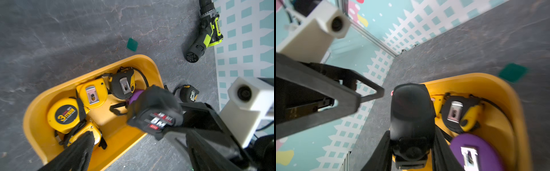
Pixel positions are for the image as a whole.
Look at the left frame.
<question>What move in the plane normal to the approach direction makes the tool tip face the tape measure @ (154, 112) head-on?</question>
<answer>right: 0.8 inches, then up: 0.2 inches</answer>
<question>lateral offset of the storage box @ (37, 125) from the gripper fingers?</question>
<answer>left: 6.2 inches</answer>
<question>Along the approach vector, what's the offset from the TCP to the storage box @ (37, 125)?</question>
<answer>1.7 inches</answer>
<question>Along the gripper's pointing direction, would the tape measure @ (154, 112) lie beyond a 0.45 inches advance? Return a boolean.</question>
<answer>true</answer>
